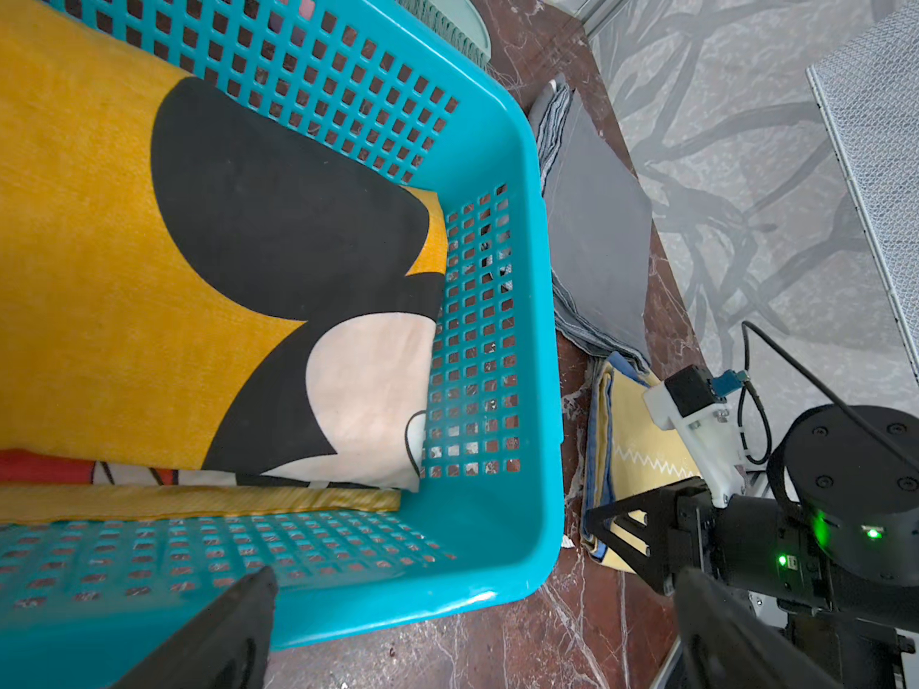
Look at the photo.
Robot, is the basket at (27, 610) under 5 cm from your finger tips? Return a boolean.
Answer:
False
